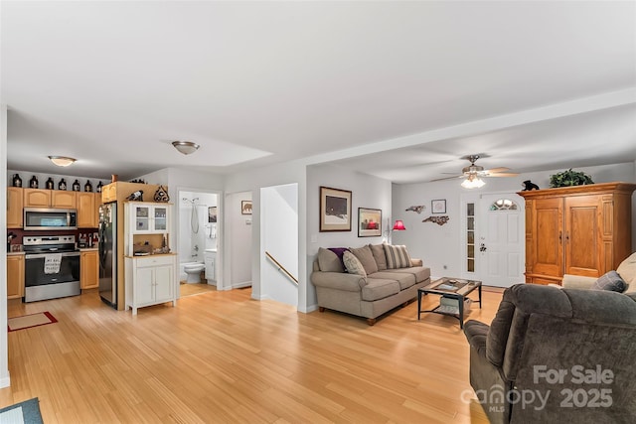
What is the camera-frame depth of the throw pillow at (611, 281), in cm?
242.0
